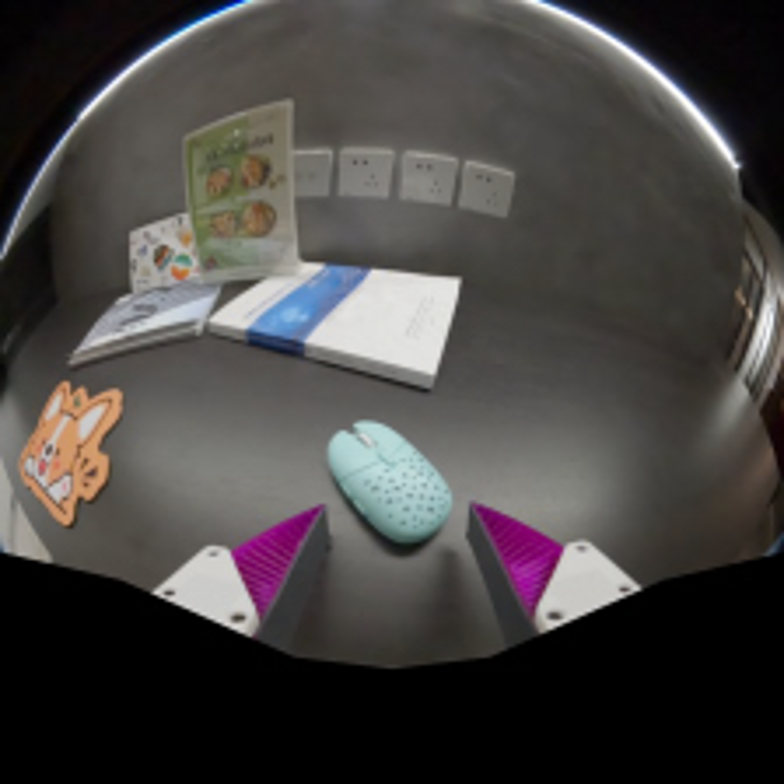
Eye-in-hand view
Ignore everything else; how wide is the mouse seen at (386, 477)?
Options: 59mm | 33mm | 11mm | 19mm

59mm

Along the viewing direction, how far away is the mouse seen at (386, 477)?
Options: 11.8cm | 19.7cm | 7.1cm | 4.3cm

19.7cm

